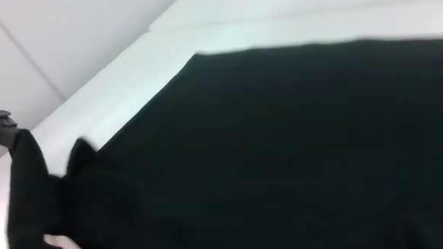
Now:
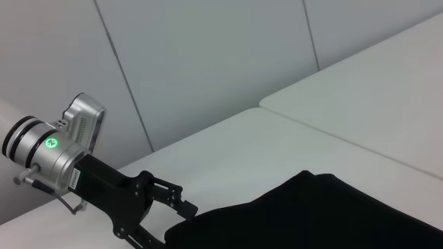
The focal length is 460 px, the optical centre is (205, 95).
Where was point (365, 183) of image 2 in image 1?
[240, 42]
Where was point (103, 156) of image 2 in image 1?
[19, 122]
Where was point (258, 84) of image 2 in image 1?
[141, 16]
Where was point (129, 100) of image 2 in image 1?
[26, 63]
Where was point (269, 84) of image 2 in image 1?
[150, 13]
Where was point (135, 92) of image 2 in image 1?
[29, 53]
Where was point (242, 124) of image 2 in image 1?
[137, 49]
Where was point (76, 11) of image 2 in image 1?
out of view
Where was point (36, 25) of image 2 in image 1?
out of view
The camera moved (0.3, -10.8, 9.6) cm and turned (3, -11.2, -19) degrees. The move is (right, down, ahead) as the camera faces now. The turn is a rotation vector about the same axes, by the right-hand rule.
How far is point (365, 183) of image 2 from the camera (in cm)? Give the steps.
Match in image 1: (240, 42)
Lens distortion: small
Without the rotation = (240, 42) rotated by (-3, 11.2, 19) degrees = (343, 94)
Parallax in y = 94 - 183 = -89 px
Pixels from centre = 94 - 95 = -1 px
Depth = (focal length × move down - pixels from centre × move ahead) / parallax = (460 × (-10.8) - (-1) × 9.6) / (-89) = (-4968 - (-9.6)) / (-89) = -4958.4 / (-89) = 55.7 cm
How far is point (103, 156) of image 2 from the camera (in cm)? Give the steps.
Match in image 1: (19, 122)
Lens distortion: small
Without the rotation = (19, 122) rotated by (-3, 11.2, 19) degrees = (113, 99)
Parallax in y = 99 - 156 = -57 px
Pixels from centre = 99 - 95 = 4 px
Depth = (focal length × move down - pixels from centre × move ahead) / parallax = (460 × (-10.8) - 4 × 9.6) / (-57) = (-4968 - 38.4) / (-57) = -5006.4 / (-57) = 87.8 cm
